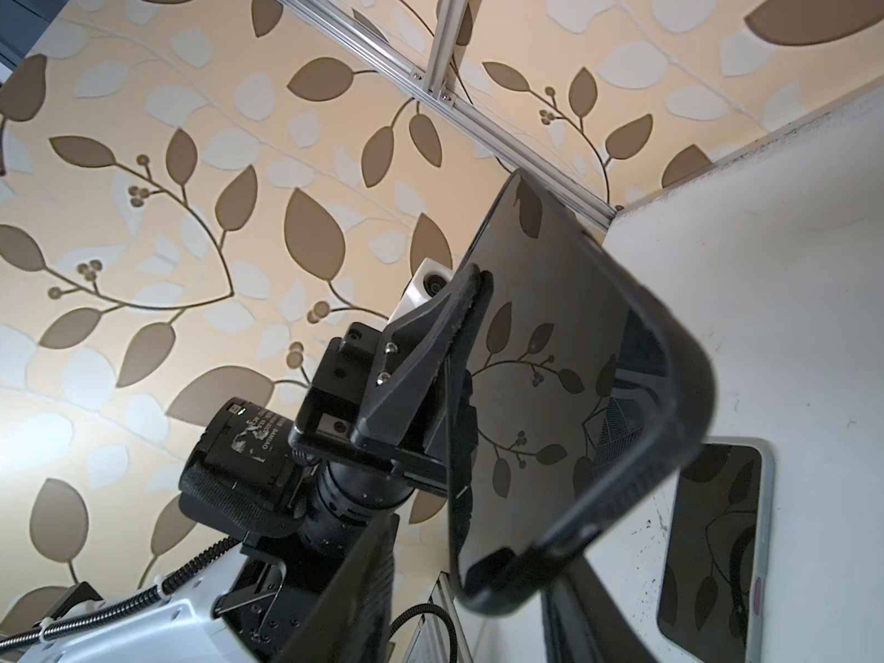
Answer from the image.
[request] What distance separates the phone at (x=542, y=344) from the camera?
A. 13.4 cm
B. 9.3 cm
[reply] B.
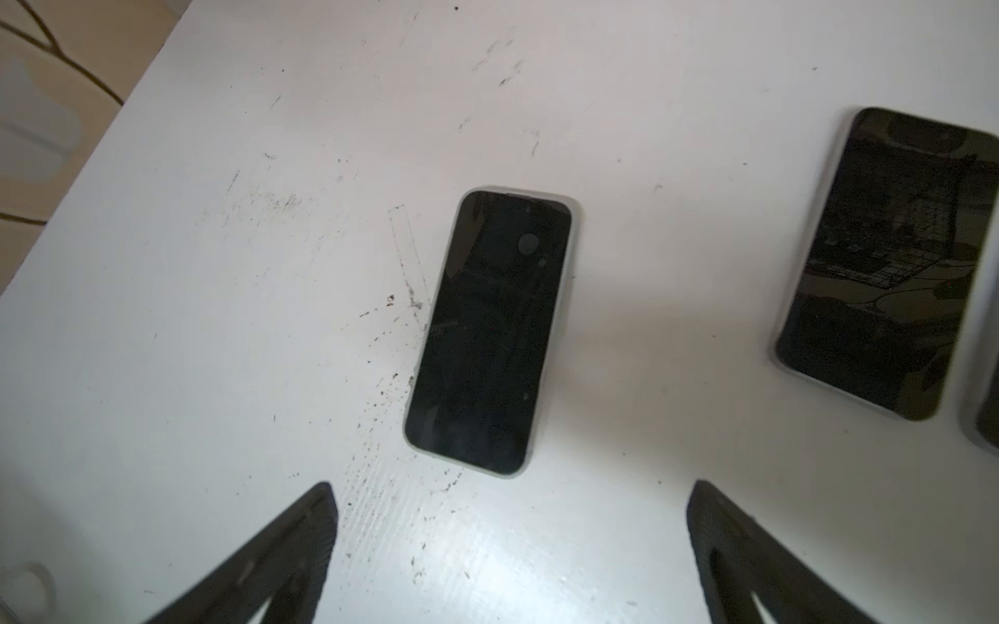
[request] What distance separates the cased phone from the camera?
A. 20.0 cm
B. 10.4 cm
[reply] A.
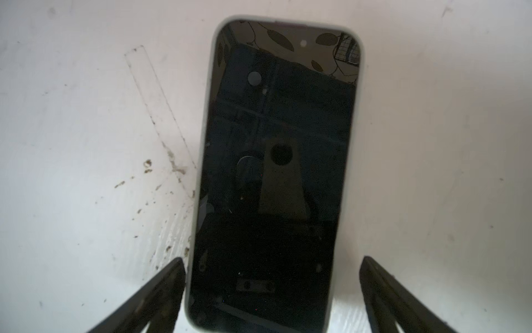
[request] What distance separates the phone from the camera?
A. 9.3 cm
B. 4.9 cm
C. 1.4 cm
D. 2.6 cm
[reply] A.
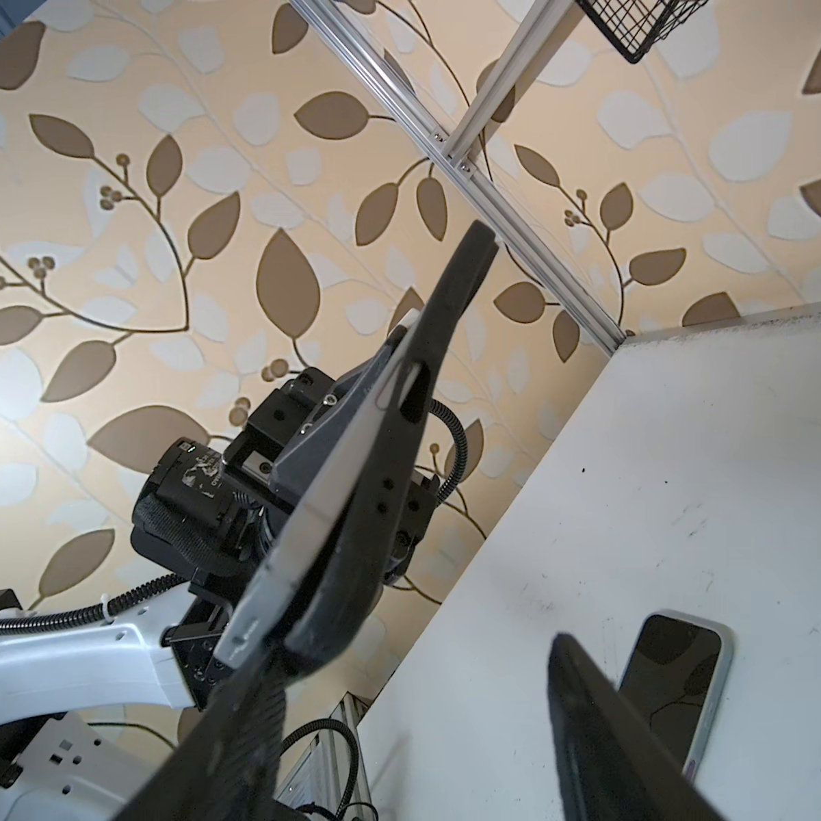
[request] What distance separates the bare phone at (x=675, y=683) from the camera?
A. 35.6 cm
B. 56.1 cm
[reply] A.
